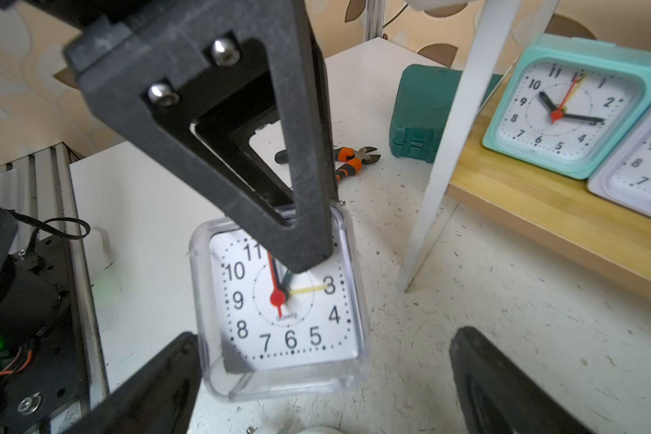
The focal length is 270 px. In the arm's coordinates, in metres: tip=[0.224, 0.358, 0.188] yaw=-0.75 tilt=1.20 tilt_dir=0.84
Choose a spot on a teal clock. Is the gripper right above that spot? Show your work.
Teal clock: pixel (583, 87)
Going straight down, the gripper lands at: (324, 347)
Gap right in the picture ≈ 0.132 m
Gap up in the picture ≈ 0.102 m
Picture right, in the arm's axes = (cos(yaw), sin(yaw)) = (cos(-0.75), sin(-0.75)) = (0.732, -0.682)
Picture up, in the arm's axes = (-sin(yaw), cos(yaw)) = (0.682, 0.732)
Move = gap right × picture right + gap up × picture up = 0.132 × (0.732, -0.682) + 0.102 × (0.682, 0.732) = (0.166, -0.015) m
Target = tip + move = (0.224, 0.358) + (0.166, -0.015) = (0.390, 0.343) m
Length of the move = √(0.166² + (-0.015)²) = 0.167 m
Lined up (within 0.02 m)? 0.167 ≥ 0.02, so no
